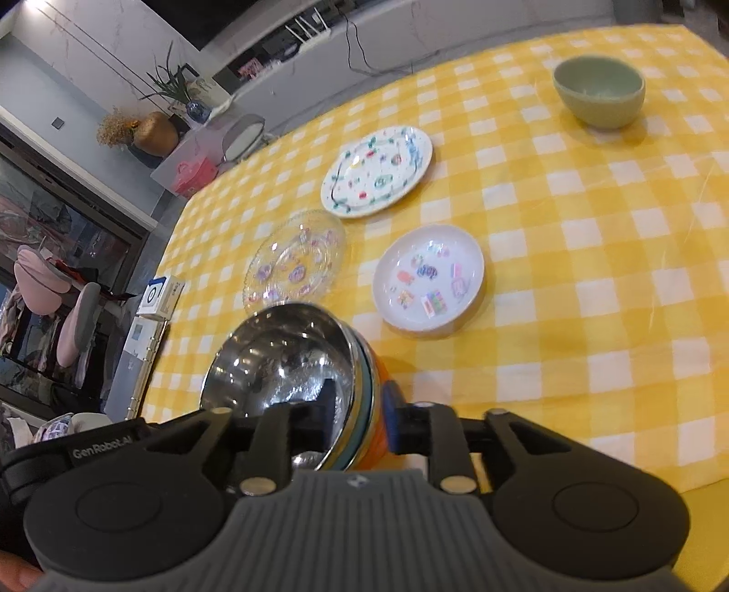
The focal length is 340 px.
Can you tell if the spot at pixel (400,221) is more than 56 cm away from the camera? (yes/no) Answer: No
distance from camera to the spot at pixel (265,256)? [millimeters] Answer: 407 mm
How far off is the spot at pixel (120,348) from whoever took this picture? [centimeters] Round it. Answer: 154 cm
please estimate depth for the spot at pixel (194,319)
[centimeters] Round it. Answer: 45 cm
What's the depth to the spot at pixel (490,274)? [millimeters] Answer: 240 mm
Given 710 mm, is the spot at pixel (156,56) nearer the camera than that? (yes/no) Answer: No
